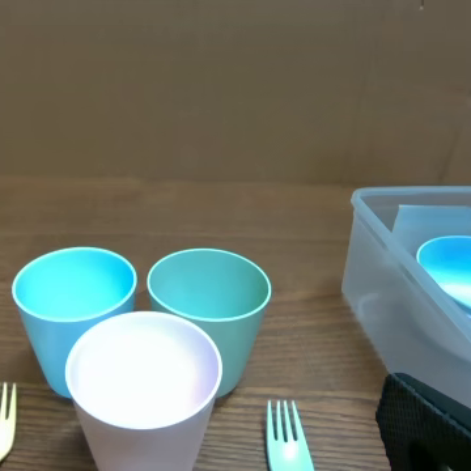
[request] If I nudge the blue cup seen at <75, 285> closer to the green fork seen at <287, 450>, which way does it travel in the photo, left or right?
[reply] right
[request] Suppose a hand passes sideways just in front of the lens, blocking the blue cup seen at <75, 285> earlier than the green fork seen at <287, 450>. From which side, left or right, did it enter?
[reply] left
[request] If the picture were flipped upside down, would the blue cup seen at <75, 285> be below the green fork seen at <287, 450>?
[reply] yes
